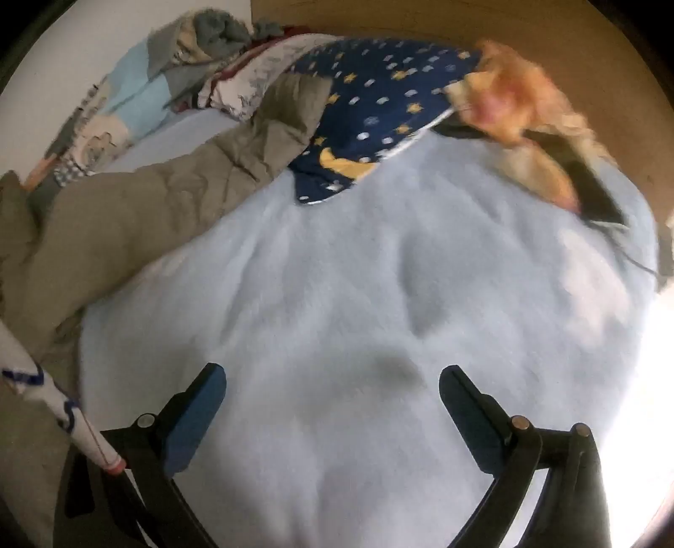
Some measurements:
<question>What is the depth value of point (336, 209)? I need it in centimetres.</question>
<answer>About 20.8 centimetres.</answer>
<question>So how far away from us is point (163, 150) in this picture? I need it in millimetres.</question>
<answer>About 322 millimetres from the camera.</answer>
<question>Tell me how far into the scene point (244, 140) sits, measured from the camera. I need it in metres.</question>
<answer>Around 0.261 metres.</answer>
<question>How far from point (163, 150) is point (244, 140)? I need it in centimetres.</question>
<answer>About 19.7 centimetres.</answer>
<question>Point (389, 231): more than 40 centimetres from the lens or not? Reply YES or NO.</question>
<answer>NO.</answer>
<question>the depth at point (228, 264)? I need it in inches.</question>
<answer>I'd estimate 6.6 inches.</answer>
